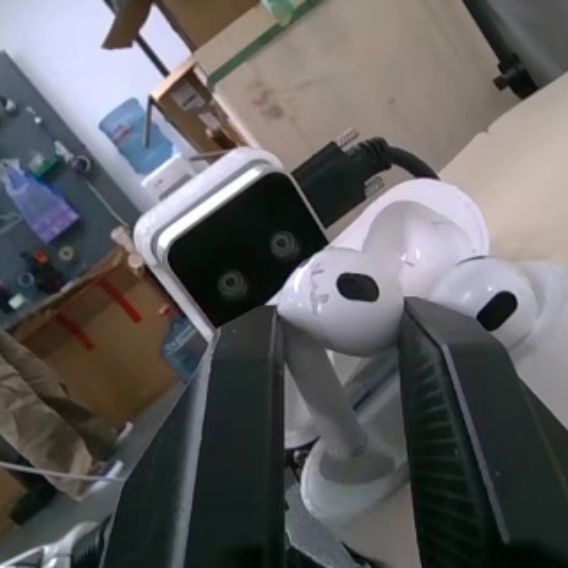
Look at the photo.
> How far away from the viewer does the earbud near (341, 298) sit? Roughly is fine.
Roughly 9 centimeters.
